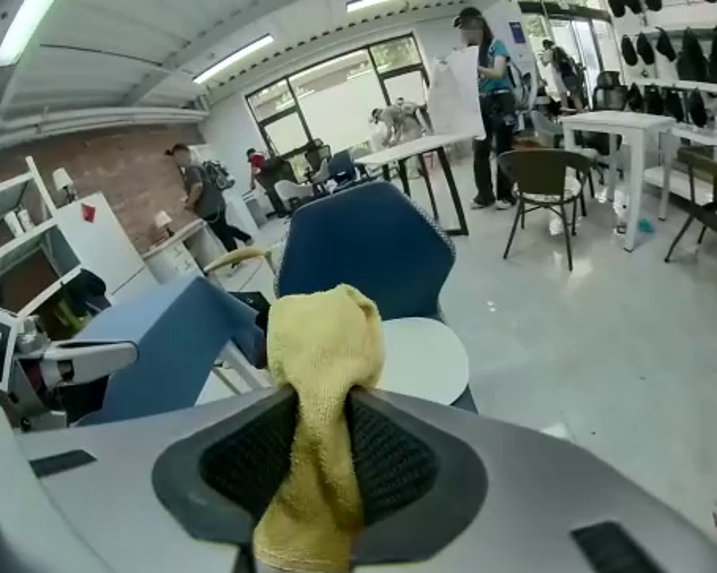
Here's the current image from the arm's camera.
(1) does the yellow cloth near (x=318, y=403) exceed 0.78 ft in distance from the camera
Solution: no
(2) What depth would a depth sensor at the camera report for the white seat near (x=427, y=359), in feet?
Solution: approx. 1.9 ft
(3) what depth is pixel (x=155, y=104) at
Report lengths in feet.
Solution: approx. 7.6 ft
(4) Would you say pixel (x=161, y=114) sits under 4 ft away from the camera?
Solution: no
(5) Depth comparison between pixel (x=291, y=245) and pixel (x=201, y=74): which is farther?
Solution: pixel (x=201, y=74)
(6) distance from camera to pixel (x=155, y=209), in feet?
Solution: approx. 8.3 ft
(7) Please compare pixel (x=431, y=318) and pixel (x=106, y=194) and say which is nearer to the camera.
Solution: pixel (x=431, y=318)
